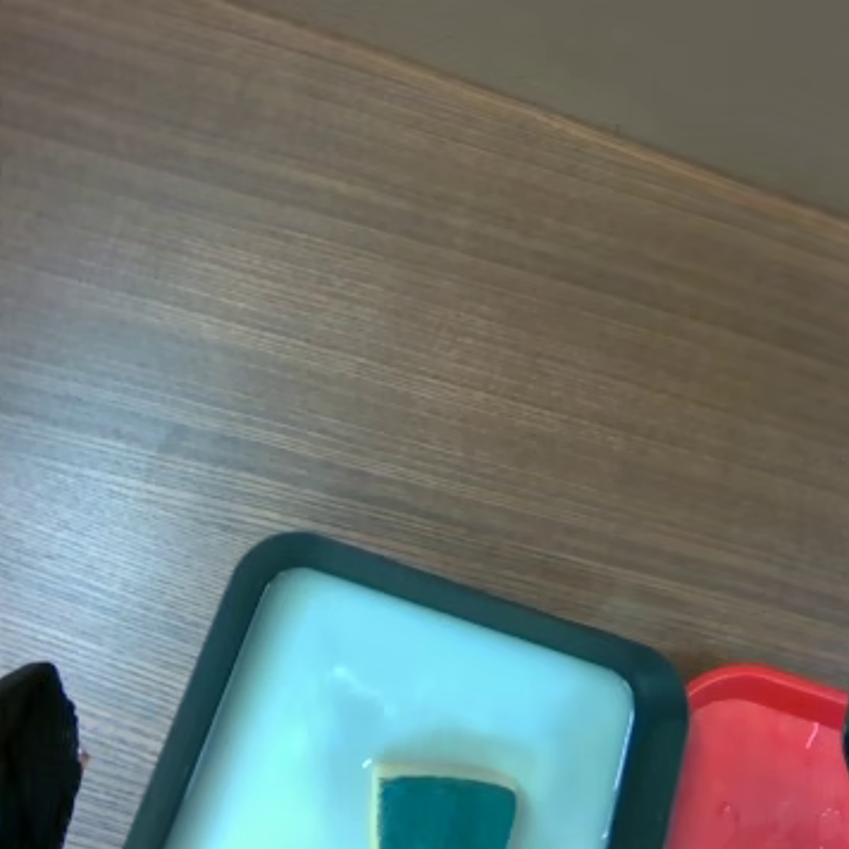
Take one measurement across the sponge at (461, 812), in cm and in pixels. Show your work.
Actual span ≈ 5.3 cm
Opposite edges: (375, 812), (516, 812)
Span in the image = 516 - 375 = 141 px
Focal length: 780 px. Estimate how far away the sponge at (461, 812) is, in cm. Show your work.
Distance from the camera = focal length · actual span / span in the image = 780 · 5.3 / 141 = 29.3 cm
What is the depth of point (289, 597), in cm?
33.4
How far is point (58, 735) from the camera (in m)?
0.092
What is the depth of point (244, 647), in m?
0.325
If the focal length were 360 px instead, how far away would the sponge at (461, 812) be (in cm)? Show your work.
Distance from the camera = focal length · actual span / span in the image = 360 · 5.3 / 141 = 13.5 cm
